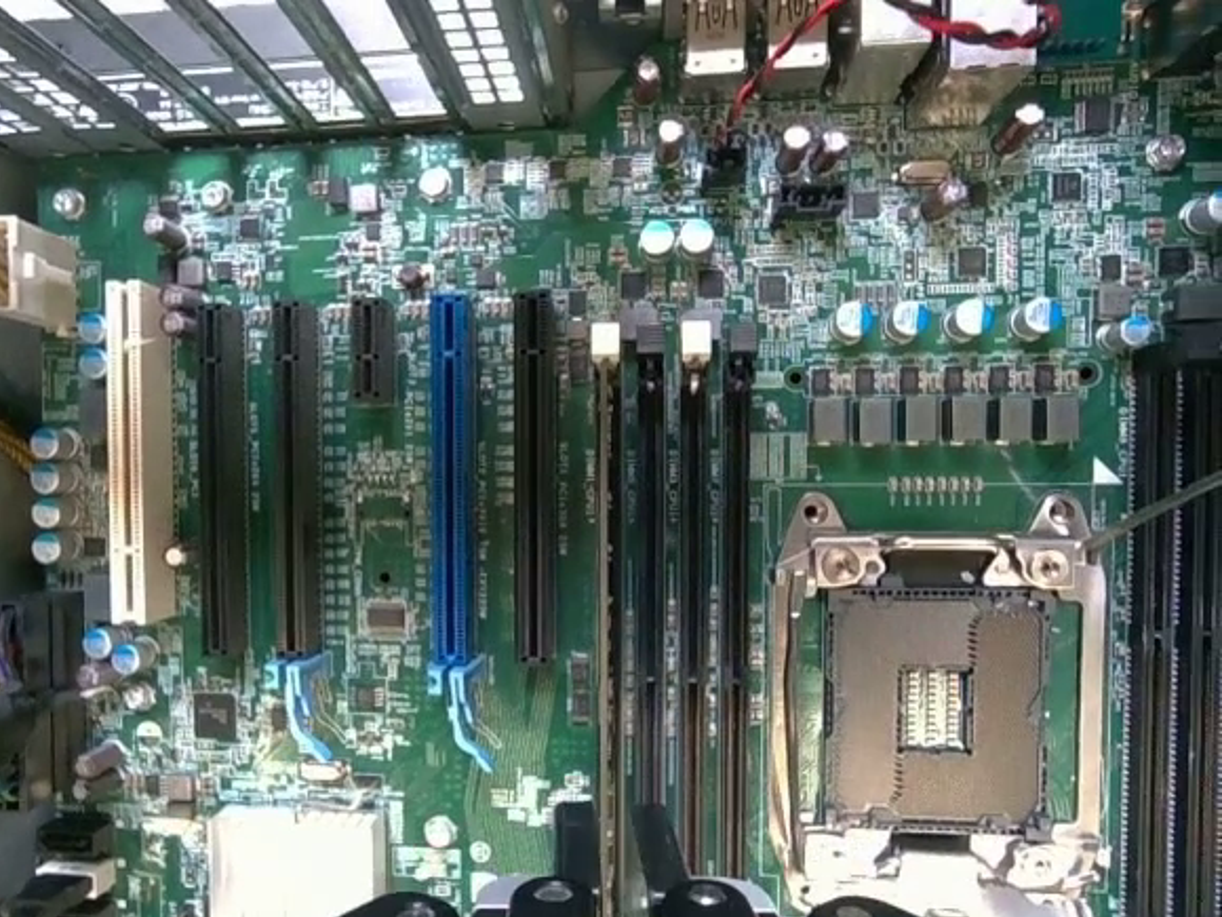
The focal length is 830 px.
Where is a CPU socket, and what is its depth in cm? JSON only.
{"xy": [936, 696], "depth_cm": 19.8}
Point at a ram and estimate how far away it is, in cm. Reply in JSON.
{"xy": [607, 633], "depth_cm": 20.4}
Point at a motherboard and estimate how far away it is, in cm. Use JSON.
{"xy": [378, 528], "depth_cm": 21.4}
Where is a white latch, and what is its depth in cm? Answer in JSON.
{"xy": [607, 338], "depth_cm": 18.7}
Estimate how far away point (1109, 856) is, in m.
0.192
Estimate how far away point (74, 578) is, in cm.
22.3
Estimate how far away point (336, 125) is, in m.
0.206
